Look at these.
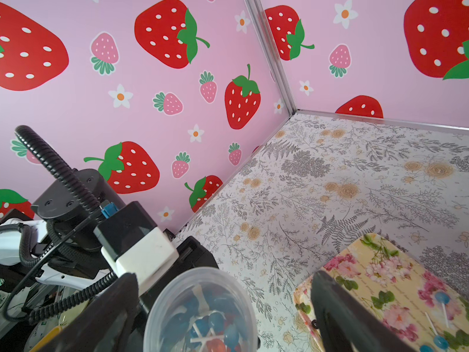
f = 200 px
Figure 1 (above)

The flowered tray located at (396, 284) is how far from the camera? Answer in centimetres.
36.4 centimeters
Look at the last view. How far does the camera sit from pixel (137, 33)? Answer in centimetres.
53.5 centimeters
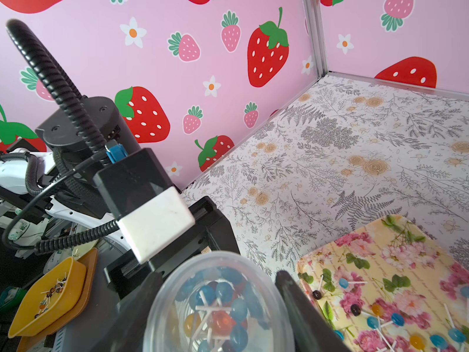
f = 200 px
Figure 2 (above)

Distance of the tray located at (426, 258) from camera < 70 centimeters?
Yes
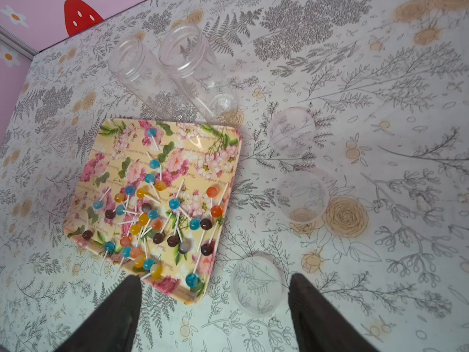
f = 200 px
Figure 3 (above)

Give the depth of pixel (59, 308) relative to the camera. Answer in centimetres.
31.3 centimeters
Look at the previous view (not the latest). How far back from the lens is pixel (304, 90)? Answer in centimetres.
77.1 centimeters
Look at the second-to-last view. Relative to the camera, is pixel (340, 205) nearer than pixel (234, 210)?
Yes
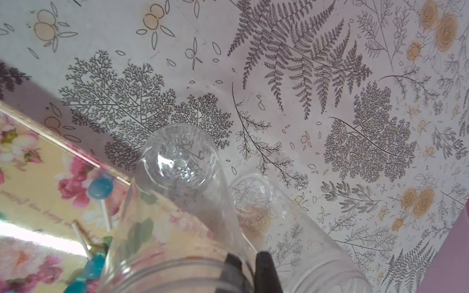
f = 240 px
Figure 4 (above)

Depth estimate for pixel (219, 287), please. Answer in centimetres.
8.0 centimeters
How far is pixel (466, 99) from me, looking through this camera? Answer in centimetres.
32.1 centimeters
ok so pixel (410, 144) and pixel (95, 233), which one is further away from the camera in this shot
Pixel (410, 144)
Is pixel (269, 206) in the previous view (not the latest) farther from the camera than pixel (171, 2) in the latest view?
Yes
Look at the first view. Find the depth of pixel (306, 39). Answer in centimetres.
64.0 centimeters
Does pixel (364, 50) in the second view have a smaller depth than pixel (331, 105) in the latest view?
No
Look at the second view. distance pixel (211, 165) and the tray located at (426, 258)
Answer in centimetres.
63.7 centimeters
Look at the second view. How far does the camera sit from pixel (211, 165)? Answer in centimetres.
81.1 centimeters
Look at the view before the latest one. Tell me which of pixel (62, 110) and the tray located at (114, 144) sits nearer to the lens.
The tray located at (114, 144)
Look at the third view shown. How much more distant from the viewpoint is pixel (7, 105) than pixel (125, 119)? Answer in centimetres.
23.7 centimeters
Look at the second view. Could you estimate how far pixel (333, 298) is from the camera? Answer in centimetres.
36.3 centimeters
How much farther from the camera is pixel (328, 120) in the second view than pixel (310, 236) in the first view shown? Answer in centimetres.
13.2 centimeters
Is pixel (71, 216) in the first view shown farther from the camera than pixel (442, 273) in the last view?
No
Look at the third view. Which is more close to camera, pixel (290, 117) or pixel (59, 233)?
Pixel (290, 117)
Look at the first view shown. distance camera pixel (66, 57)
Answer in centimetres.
47.3 centimeters
